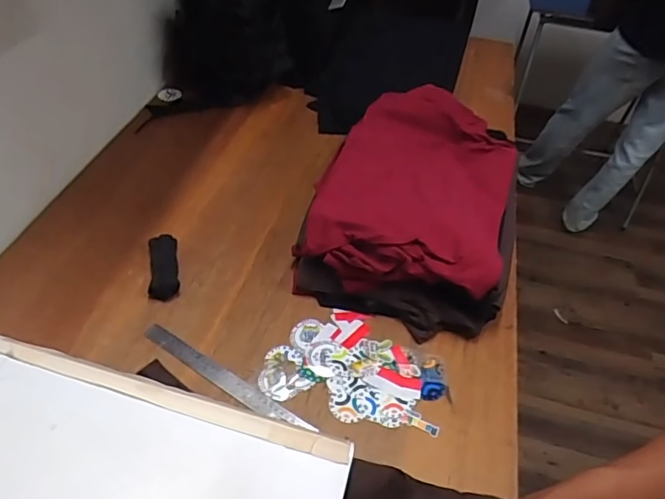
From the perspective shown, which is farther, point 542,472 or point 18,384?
point 542,472

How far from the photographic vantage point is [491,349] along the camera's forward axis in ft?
2.805

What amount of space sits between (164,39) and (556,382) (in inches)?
61.57

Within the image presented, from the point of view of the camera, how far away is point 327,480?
531 mm

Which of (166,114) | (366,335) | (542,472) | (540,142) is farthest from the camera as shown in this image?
(540,142)

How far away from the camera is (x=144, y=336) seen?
818 millimetres

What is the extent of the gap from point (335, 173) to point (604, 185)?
58.80 inches

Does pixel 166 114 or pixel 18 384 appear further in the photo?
pixel 166 114

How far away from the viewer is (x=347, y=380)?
0.792m

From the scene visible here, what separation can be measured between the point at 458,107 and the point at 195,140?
577 mm

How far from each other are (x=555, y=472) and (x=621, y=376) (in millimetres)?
465

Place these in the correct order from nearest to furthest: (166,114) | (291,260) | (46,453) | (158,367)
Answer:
(46,453)
(158,367)
(291,260)
(166,114)

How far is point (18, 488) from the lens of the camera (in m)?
0.493

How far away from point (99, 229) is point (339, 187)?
45.6 cm

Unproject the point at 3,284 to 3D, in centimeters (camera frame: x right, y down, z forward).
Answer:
(-54.6, 5.8, 86.5)

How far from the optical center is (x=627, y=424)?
162.9 cm

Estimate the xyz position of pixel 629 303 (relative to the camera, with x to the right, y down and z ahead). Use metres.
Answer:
(1.148, 0.210, 2.020)

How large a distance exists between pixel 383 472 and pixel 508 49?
4.530 ft

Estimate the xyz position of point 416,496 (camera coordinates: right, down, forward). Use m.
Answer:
(0.108, 0.316, 0.670)

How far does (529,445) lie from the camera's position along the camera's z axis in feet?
5.084

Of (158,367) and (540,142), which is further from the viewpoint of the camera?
(540,142)

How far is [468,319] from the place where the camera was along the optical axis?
0.841 meters

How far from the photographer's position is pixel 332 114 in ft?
4.221
